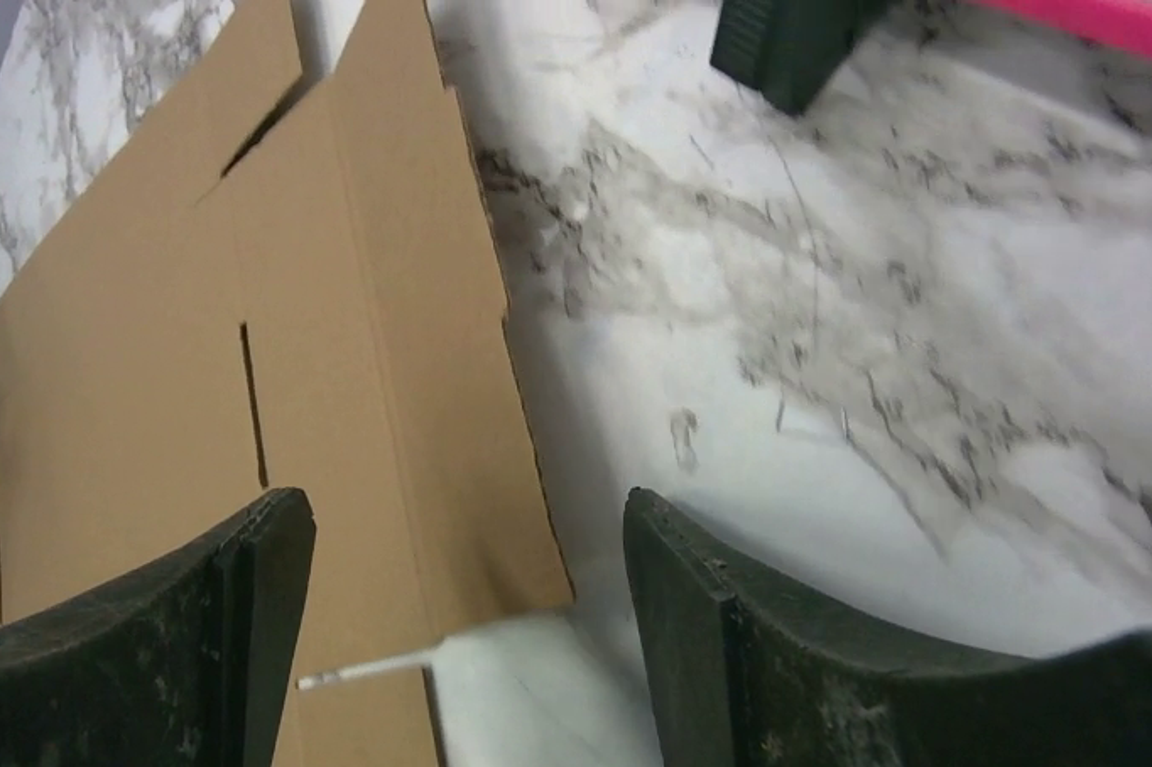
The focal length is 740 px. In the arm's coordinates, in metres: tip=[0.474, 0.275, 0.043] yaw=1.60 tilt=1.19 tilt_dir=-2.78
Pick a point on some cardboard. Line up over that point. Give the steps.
Cardboard: pixel (237, 342)
Where the gripper would land: (523, 507)
Offset right in the picture ≈ -0.129 m
Offset up in the picture ≈ 0.064 m
Picture right, in the arm's axes = (cos(yaw), sin(yaw)) = (cos(1.60), sin(1.60)) = (-0.029, 1.000)
Picture up, in the arm's axes = (-sin(yaw), cos(yaw)) = (-1.000, -0.029)
Move = offset right · picture right + offset up · picture up = -0.129 · (-0.029, 1.000) + 0.064 · (-1.000, -0.029) = (-0.060, -0.131) m
Target = tip + move = (0.474, 0.275) + (-0.060, -0.131) = (0.414, 0.144) m
Distance to move = √((-0.060)² + (-0.131)²) = 0.144 m
Lined up to begin with (within 0.02 m)? 0.144 ≥ 0.02, so no
